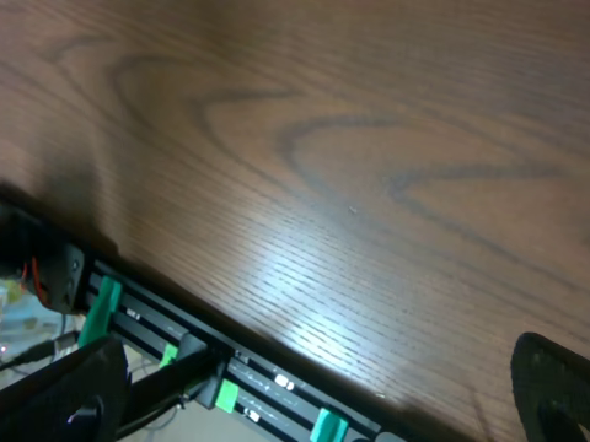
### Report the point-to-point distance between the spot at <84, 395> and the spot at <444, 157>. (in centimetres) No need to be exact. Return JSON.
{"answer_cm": 26}

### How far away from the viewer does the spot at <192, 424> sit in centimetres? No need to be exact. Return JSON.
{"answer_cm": 37}

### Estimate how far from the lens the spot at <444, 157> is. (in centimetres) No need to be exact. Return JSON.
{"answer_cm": 28}

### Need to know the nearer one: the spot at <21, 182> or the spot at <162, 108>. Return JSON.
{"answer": "spot at <162, 108>"}

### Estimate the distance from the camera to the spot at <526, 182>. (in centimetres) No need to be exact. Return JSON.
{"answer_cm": 26}

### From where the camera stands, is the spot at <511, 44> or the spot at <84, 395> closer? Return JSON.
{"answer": "spot at <84, 395>"}

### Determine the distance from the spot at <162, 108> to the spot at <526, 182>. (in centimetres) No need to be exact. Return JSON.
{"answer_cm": 31}

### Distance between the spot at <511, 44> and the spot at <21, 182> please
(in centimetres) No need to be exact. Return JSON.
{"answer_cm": 51}

